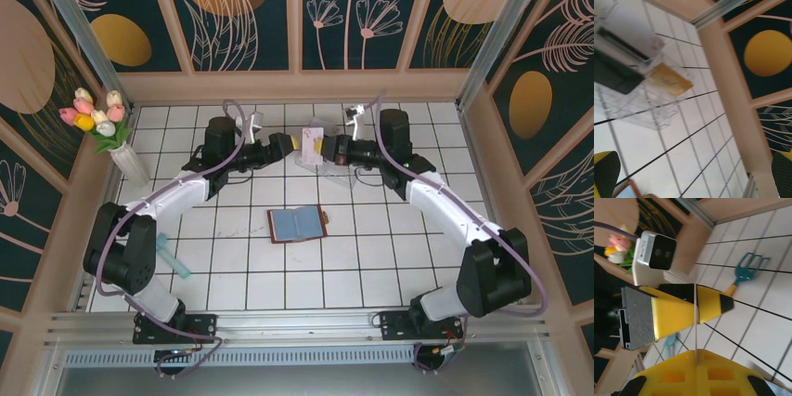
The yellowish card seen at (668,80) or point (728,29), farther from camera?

Point (728,29) is more distant.

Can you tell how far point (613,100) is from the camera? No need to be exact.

Approximately 29 cm.

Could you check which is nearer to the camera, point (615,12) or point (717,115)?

Going with point (615,12).

